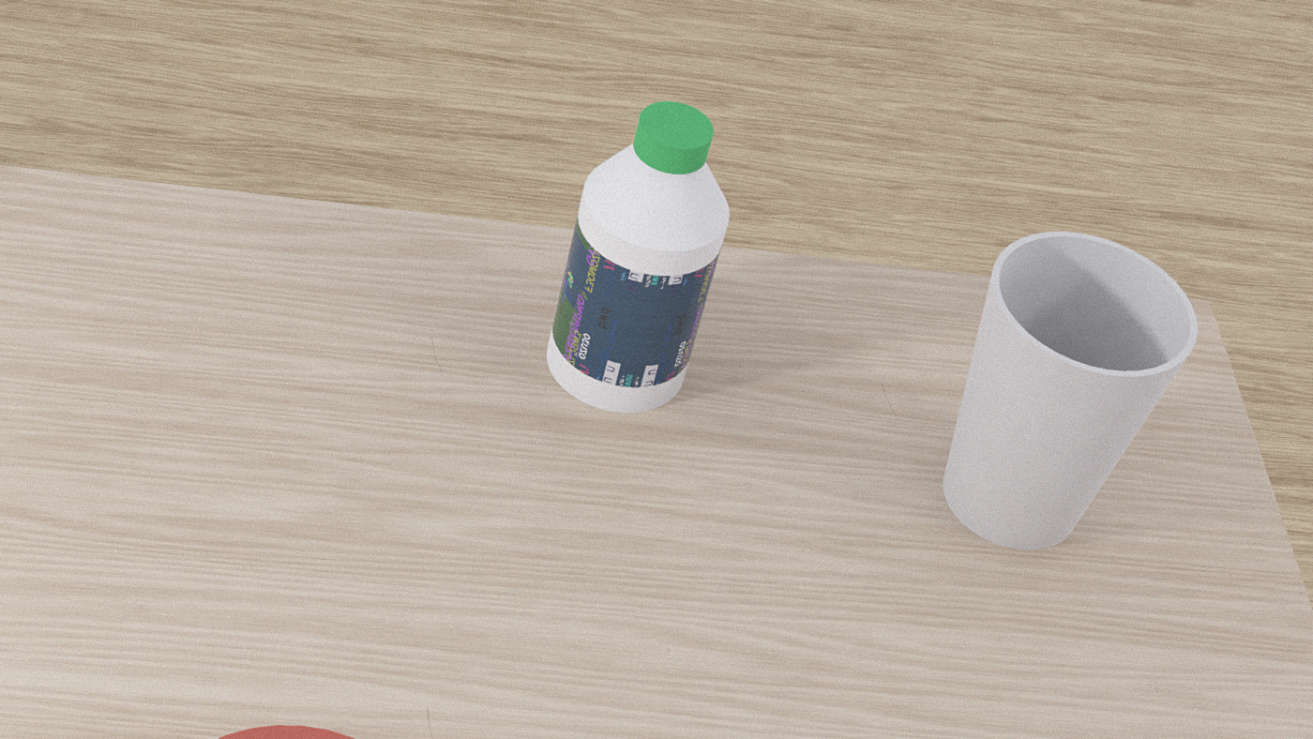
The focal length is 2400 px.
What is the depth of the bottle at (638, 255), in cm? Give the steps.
Real span ≈ 5.9 cm
Endpoints: (572, 239), (712, 273)
Span in the image = √((712 − 572)² + (273 − 239)²) = 144 px
Depth = focal length × real span ÷ span in the image = 2400 × 5.9 ÷ 144 = 98.3 cm
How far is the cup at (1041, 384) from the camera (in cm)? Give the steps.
Real span ≈ 13.2 cm
Endpoints: (955, 515), (1130, 250)
Span in the image = √((1130 − 955)² + (515 − 250)²) = 318 px
Depth = focal length × real span ÷ span in the image = 2400 × 13.2 ÷ 318 = 99.6 cm
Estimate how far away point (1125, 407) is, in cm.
93.3
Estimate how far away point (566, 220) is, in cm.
255.7
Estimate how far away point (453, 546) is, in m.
0.940
